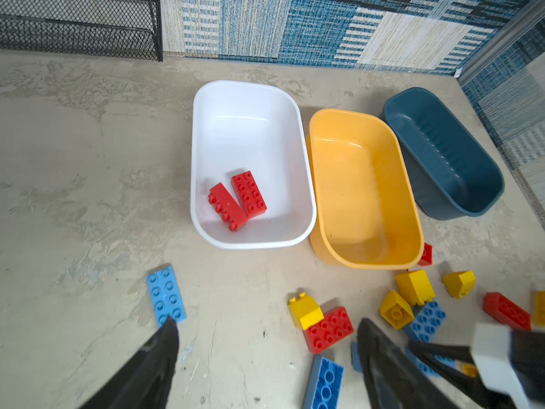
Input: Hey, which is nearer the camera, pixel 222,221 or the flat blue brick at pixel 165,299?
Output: The flat blue brick at pixel 165,299
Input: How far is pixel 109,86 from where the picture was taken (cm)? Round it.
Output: ~37 centimetres
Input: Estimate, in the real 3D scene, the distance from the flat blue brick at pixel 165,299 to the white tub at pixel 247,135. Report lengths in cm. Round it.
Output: ~27 centimetres
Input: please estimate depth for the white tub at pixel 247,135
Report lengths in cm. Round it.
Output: ~40 centimetres
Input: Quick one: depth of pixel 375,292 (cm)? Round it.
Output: ~36 centimetres
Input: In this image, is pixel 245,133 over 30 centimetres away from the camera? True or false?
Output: True
